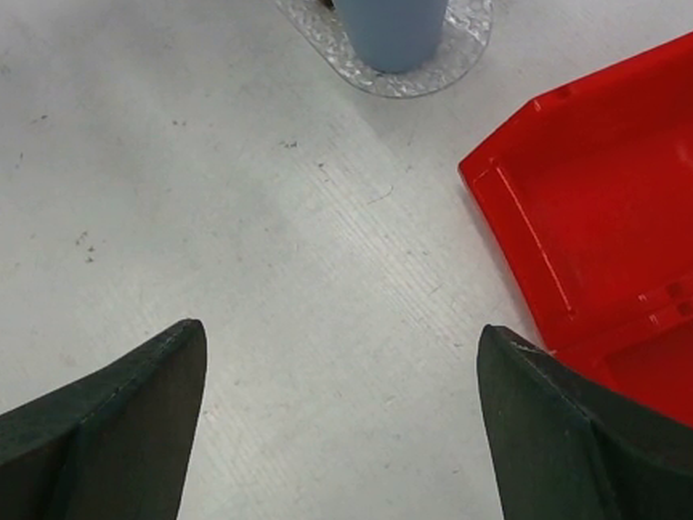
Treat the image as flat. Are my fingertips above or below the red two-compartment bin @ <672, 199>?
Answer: Below.
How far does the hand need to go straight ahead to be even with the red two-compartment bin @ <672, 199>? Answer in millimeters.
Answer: 192 mm.
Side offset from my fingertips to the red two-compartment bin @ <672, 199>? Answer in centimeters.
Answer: Right by 20 cm.
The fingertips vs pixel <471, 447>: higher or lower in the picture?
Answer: Higher.
